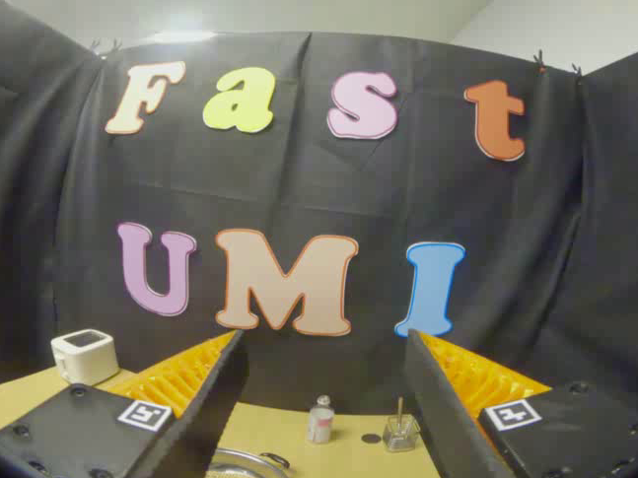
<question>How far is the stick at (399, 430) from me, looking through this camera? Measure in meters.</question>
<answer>Approximately 0.660 metres.</answer>
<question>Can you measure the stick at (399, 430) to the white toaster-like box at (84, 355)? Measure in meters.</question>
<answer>Approximately 0.892 metres.</answer>
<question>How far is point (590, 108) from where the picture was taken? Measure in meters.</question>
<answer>Approximately 0.636 metres.</answer>
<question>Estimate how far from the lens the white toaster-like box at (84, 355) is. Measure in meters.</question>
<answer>Approximately 0.679 metres.</answer>
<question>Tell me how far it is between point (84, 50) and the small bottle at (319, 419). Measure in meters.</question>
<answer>Approximately 1.656 metres.</answer>
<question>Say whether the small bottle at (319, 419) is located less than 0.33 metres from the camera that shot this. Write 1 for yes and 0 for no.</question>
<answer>0</answer>
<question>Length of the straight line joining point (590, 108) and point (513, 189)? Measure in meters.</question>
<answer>Approximately 0.446 metres.</answer>
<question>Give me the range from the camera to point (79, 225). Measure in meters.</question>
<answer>Approximately 0.871 metres.</answer>
